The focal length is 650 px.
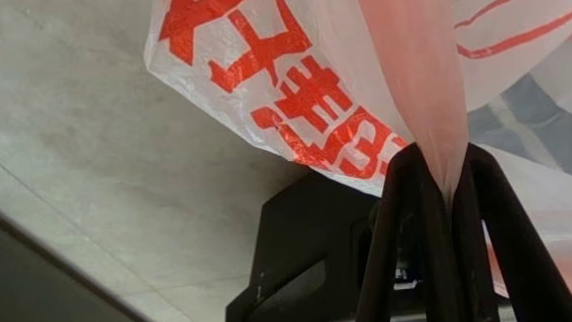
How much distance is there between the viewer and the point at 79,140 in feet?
2.18

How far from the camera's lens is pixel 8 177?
2.347 ft

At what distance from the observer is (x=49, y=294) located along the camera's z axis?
2.691 feet

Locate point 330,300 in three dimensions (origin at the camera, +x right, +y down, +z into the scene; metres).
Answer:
(0.029, 0.090, 0.414)

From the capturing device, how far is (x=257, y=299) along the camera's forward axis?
0.51m

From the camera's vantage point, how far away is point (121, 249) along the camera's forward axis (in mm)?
819

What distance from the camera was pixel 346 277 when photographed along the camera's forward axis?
1.342 feet

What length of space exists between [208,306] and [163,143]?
13.78 inches

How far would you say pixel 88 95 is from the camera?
61.8 centimetres

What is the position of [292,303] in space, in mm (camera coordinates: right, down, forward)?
(6, 101, 458)

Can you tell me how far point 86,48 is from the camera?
574 millimetres

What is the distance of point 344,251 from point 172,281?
501 millimetres

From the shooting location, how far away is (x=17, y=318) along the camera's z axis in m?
0.78

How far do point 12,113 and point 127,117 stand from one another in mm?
103

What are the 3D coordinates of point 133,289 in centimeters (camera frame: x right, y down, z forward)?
(-19.8, 17.2, 89.4)

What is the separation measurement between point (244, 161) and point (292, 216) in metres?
0.14
